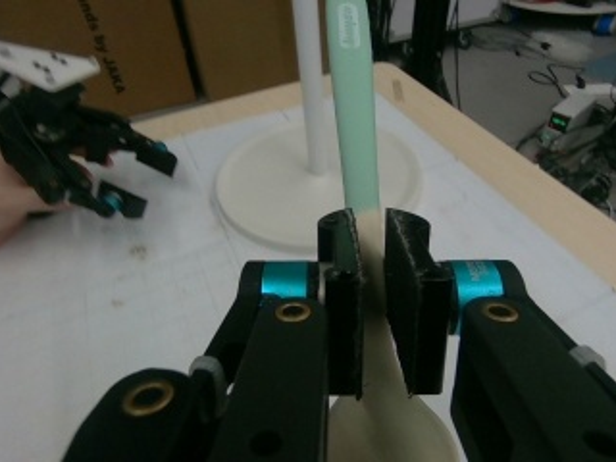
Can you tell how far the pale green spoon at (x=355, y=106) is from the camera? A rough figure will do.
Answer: 0.1 metres
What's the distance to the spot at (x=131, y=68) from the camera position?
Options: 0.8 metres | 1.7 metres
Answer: 1.7 metres
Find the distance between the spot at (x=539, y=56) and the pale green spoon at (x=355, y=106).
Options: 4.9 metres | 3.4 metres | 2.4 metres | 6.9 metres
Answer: 2.4 metres
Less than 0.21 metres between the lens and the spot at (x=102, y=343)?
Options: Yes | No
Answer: No
